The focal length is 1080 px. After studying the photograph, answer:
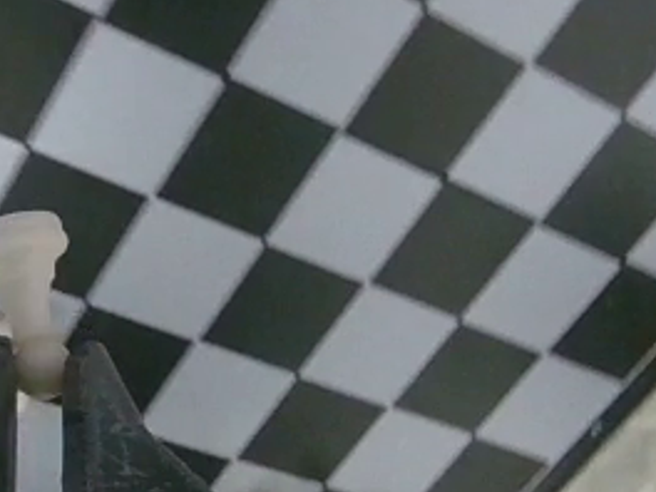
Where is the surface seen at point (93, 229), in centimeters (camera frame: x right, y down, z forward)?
(-5.3, -0.4, 24.0)

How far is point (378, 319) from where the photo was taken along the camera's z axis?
283 millimetres

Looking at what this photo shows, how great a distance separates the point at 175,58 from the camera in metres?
0.223

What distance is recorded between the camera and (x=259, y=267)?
0.261 meters

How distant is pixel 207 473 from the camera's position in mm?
295

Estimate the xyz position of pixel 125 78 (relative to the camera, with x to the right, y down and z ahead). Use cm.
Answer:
(-4.3, -3.5, 22.2)

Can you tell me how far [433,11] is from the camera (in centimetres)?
23.8

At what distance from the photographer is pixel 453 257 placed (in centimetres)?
28.0

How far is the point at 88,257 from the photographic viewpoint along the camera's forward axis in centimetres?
24.3

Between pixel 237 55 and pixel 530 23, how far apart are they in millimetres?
66

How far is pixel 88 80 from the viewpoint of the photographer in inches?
8.63

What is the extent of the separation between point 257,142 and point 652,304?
0.424 ft

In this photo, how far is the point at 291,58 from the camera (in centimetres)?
23.3

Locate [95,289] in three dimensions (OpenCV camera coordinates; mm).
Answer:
(-55, 10, 248)

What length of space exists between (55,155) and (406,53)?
7.9cm

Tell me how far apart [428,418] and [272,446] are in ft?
0.147
